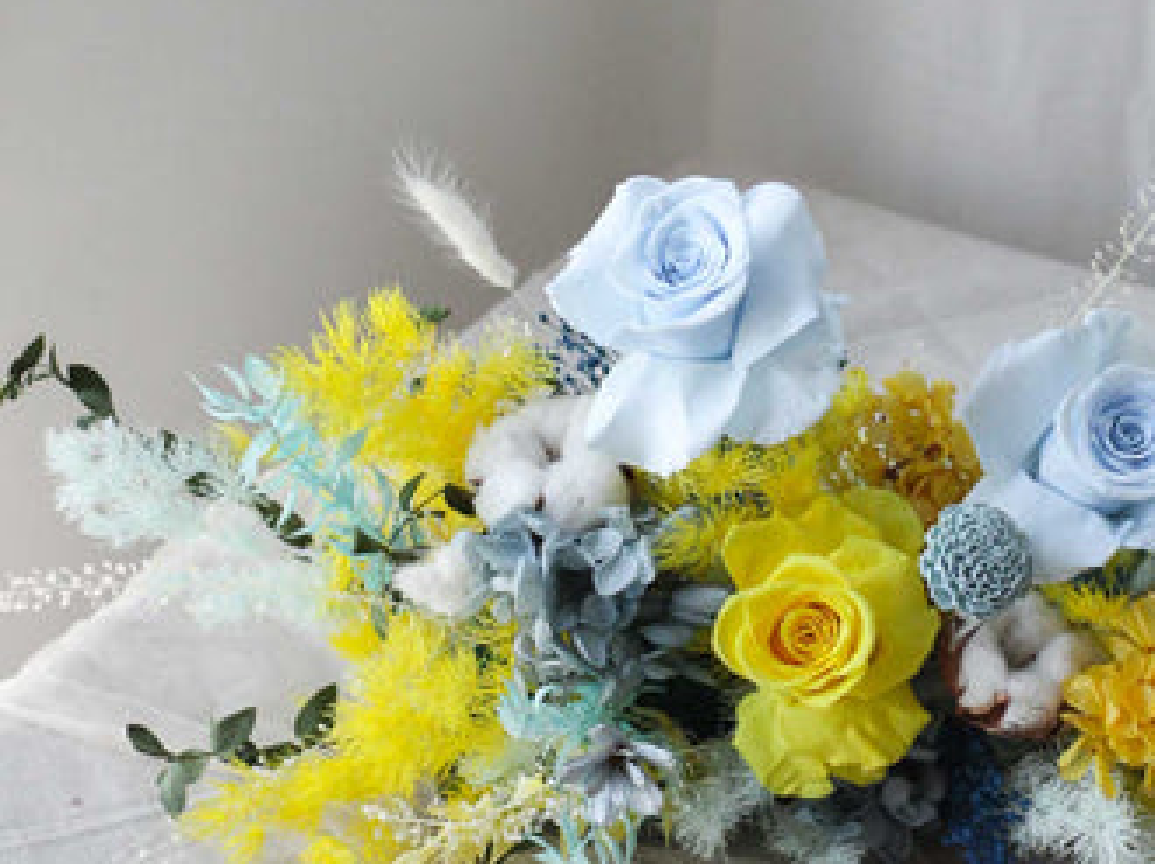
How far off is the blue rose bloom at pixel x=701, y=316 from whoever took this picture? Give it in cm. Just the number. -> 92.2
How far off is the yellow preserved rose at pixel x=827, y=638 from whoever took this picture? Give it in cm. Just the number. -> 92.7
How far off is the spot at x=1104, y=173 from whoever took this picture? Give it in cm. Just the number. -> 139.8
How far off is the spot at x=365, y=624 from whoever took this picture? Give it in cm. Just the number. -> 98.2
How far off is the spot at x=904, y=862 from whoever took this picture? Give it in cm. Just the number. -> 98.2
How far off is the spot at x=726, y=110 from whoever took this picture? Give it in cm. Just the number. -> 148.4
